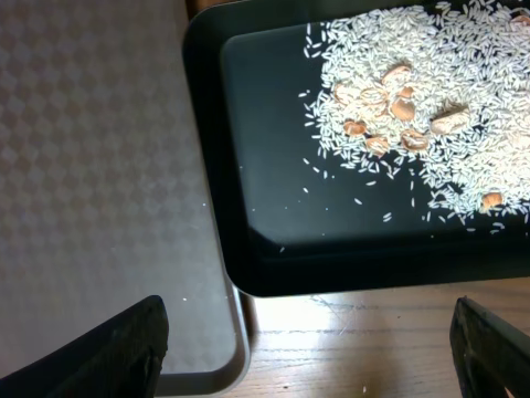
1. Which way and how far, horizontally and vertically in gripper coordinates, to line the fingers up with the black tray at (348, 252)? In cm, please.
right by 3.2 and down by 8.2
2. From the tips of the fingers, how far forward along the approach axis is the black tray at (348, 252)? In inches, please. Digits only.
6.4
